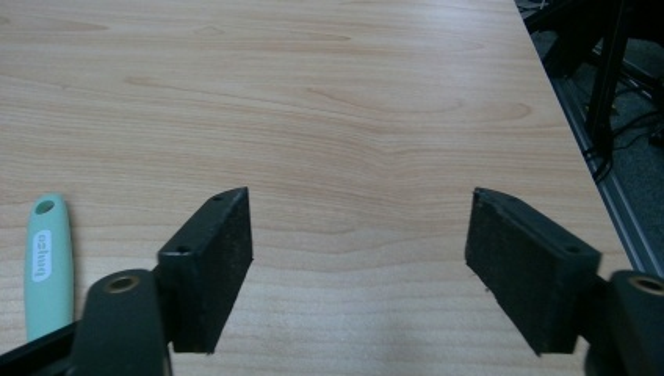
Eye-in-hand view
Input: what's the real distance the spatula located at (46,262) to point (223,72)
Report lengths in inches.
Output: 5.5
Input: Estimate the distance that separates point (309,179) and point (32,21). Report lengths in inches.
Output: 9.6
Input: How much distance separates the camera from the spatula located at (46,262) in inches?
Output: 5.5
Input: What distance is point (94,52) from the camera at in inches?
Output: 8.9
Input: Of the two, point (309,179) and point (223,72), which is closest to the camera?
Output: point (309,179)
